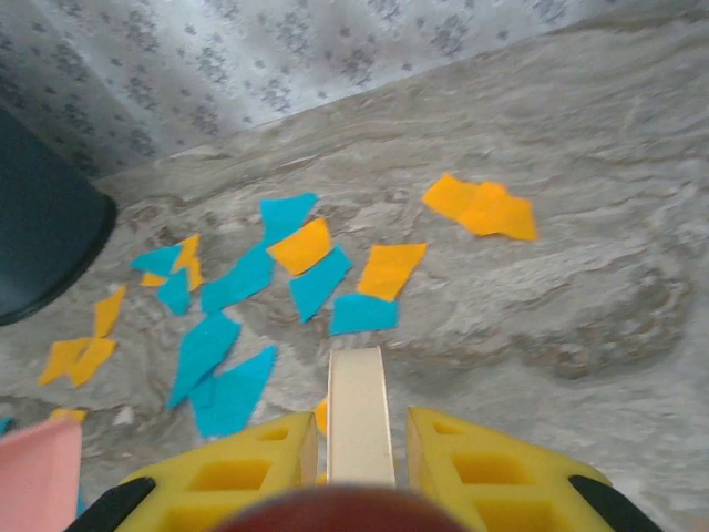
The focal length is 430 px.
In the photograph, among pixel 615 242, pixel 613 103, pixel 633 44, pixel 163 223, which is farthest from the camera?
pixel 163 223

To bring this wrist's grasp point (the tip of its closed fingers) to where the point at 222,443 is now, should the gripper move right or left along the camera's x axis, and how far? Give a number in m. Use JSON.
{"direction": "left", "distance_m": 0.024}

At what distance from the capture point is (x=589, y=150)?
1.225ft

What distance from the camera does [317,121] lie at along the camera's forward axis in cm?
56.6

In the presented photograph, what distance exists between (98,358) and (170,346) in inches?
3.61

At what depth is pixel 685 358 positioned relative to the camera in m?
0.254

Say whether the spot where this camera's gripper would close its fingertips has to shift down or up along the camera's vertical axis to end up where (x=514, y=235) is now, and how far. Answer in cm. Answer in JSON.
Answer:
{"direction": "up", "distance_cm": 6.0}

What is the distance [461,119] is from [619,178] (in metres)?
0.177

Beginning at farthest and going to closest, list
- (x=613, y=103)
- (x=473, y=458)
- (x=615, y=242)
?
1. (x=613, y=103)
2. (x=615, y=242)
3. (x=473, y=458)

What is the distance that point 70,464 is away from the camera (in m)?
0.246

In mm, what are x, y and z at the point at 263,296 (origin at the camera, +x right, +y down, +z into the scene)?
(-88, 28, 410)

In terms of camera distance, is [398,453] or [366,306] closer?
[398,453]

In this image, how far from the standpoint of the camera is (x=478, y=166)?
1.344 ft

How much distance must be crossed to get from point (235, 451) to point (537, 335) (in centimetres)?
26.6

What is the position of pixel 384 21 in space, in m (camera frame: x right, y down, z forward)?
(0.034, -0.284, 0.499)

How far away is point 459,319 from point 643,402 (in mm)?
123

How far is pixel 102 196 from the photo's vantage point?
2.002 feet

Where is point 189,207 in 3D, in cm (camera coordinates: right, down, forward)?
(-21.2, -7.5, 55.1)

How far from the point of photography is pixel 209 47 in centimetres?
52.9

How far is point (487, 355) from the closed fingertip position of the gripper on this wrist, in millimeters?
225

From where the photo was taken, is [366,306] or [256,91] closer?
[366,306]

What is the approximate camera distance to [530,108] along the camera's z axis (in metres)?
0.433

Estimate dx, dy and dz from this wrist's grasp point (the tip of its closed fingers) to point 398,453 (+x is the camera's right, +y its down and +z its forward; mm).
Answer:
(26, 84, 182)

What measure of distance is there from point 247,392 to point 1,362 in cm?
35.6

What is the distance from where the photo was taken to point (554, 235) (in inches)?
13.21

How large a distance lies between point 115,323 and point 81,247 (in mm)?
148

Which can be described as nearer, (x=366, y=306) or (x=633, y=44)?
(x=366, y=306)
